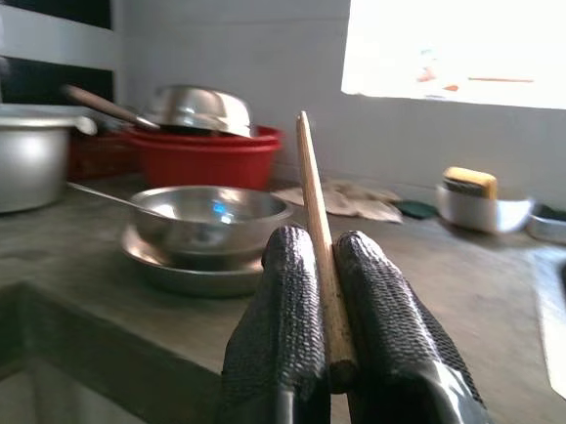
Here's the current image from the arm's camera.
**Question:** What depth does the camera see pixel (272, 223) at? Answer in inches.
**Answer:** About 13.3 in.

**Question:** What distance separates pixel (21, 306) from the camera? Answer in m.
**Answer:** About 0.348 m.

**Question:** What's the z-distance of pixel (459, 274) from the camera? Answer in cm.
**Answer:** About 43.2 cm.

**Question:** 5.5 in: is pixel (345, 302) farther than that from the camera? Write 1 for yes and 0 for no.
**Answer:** 0

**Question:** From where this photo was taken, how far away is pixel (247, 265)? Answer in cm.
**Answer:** About 34.3 cm.

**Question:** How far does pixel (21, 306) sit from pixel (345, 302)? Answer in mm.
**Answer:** About 370 mm.

